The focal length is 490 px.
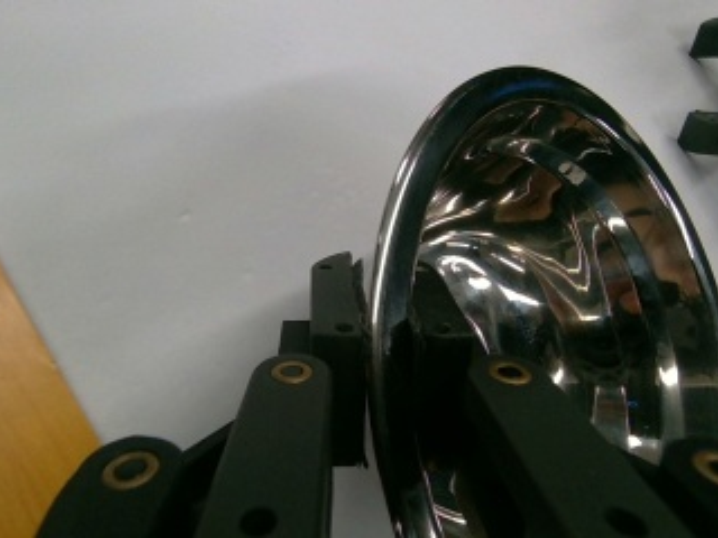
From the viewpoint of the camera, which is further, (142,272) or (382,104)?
(382,104)

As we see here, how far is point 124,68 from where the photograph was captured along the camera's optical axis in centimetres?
14.2

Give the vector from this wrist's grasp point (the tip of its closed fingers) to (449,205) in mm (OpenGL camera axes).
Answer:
(25, 26, -39)

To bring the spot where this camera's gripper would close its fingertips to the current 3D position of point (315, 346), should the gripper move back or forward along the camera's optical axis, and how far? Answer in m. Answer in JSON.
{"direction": "back", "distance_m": 0.034}

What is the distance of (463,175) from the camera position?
0.146 meters

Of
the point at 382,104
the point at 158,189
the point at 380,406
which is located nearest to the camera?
the point at 380,406

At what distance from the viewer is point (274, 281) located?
14.8cm

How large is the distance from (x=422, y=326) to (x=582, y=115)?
0.338 feet

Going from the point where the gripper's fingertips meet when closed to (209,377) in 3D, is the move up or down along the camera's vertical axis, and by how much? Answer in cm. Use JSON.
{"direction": "down", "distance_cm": 2.3}

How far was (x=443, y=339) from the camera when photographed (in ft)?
0.250

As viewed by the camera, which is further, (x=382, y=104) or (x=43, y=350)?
(x=382, y=104)

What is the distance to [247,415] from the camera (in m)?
0.063

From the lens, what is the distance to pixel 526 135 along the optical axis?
0.486 ft

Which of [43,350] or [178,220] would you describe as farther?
[178,220]

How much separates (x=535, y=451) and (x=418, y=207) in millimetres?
46

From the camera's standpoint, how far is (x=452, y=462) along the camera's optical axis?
0.081 m

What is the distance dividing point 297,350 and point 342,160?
101 mm

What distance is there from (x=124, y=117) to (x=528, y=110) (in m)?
0.115

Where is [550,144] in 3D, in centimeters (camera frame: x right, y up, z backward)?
(6.0, 3.9, -15.6)

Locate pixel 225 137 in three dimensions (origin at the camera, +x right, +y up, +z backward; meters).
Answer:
(-0.043, 0.042, -0.152)

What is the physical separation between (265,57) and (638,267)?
148mm

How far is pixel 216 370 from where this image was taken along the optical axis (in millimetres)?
132

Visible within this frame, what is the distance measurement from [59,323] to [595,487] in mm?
119

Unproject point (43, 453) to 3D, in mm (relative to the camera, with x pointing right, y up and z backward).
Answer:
(-71, -42, -104)

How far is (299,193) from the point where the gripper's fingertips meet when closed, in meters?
0.061

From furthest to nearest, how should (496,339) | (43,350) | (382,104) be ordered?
(382,104), (496,339), (43,350)

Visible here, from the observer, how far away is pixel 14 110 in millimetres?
124
